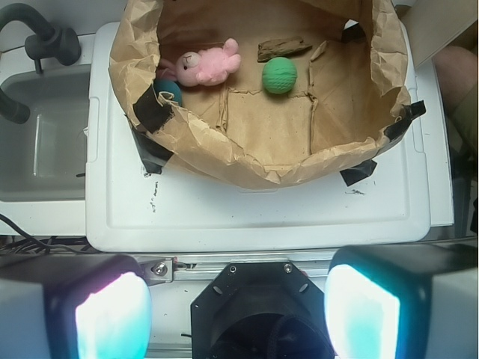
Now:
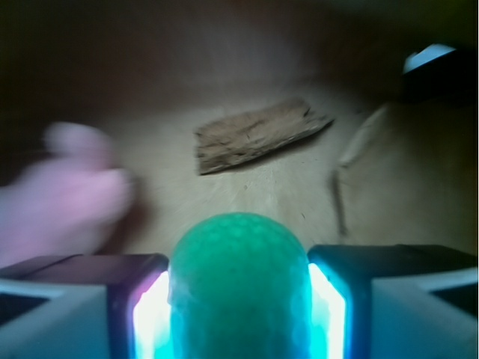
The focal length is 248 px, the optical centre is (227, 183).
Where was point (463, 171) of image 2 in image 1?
[359, 69]
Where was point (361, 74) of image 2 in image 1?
[326, 29]
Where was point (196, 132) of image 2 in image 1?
[259, 45]
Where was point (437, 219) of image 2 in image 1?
[347, 87]
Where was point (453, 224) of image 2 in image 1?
[353, 90]
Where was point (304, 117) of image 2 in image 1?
[300, 43]
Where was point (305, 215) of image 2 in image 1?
[296, 80]
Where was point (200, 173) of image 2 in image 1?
[258, 61]
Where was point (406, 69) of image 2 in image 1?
[344, 28]
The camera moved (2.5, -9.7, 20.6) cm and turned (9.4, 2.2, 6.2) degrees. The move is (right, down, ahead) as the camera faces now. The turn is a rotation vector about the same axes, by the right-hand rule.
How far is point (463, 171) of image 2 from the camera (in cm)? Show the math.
Match in image 1: (359, 69)
Lens distortion: too large to triangulate
Depth by eye ≈ 10.1 cm
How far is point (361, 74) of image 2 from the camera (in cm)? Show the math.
Match in image 1: (326, 29)
Lens distortion: too large to triangulate
Depth by eye ≈ 11.5 cm
